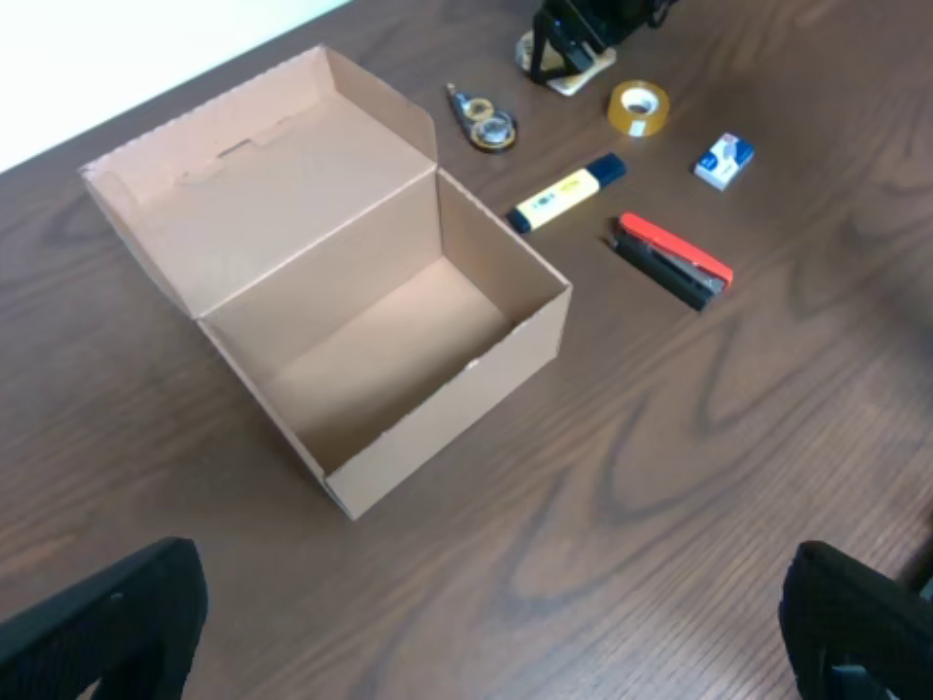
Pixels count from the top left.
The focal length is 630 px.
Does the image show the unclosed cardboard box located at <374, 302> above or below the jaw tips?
above
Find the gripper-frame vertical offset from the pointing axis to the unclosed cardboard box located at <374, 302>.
down by 4.5 inches
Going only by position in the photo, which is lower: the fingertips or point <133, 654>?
point <133, 654>
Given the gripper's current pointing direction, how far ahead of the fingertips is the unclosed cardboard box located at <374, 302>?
15.7 inches
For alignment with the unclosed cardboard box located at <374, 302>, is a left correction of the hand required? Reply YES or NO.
YES
